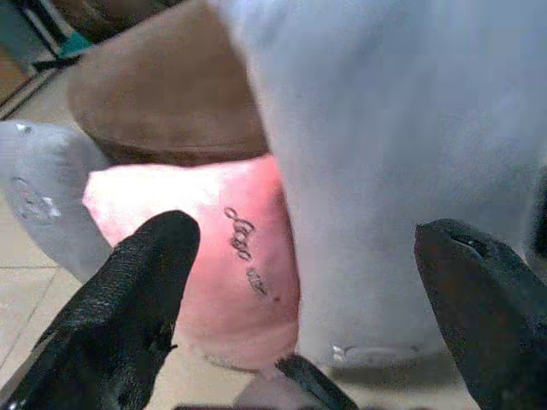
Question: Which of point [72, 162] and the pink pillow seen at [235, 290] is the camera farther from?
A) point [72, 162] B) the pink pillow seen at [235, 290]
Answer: A

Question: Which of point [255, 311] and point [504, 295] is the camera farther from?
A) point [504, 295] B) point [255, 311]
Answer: B

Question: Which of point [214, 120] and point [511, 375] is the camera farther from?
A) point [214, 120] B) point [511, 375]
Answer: A

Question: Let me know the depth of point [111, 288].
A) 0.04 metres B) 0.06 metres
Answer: B

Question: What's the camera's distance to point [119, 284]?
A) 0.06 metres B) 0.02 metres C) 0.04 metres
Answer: A

